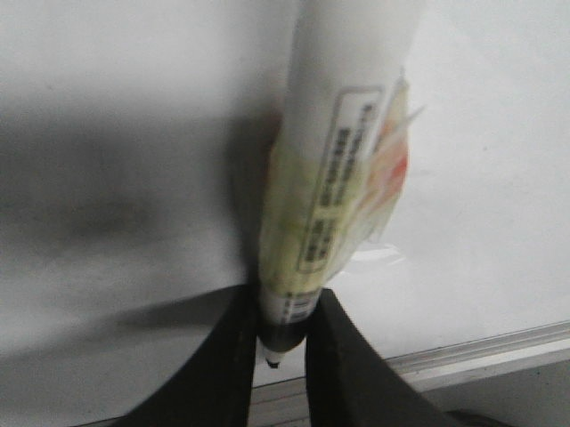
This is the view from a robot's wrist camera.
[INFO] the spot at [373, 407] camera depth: 0.066 m.
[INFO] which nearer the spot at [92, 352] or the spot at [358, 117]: The spot at [358, 117].
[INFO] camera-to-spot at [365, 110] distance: 0.061 m.
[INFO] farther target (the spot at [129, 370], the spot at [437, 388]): The spot at [437, 388].
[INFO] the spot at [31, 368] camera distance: 0.121 m.
